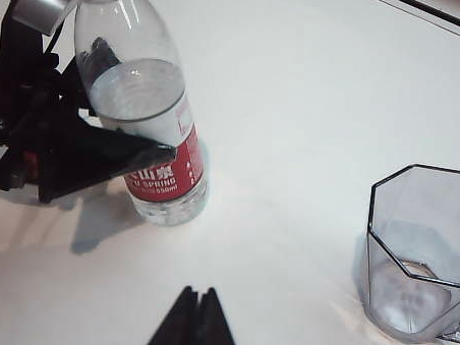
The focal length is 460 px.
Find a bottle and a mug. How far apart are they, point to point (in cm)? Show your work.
Bottle: at (127, 55), depth ≈ 25.3 cm
Mug: at (455, 274), depth ≈ 31.6 cm
Difference in the image plane ≈ 24.9 cm
Depth difference = 31.6 − 25.3 = 6.3 cm
Distance = √(difference in the image plane² + depth difference²) = √(24.9² + 6.3²) = 25.7 cm
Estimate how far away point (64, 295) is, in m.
0.354
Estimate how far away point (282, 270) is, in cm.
35.7
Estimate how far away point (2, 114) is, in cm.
29.5
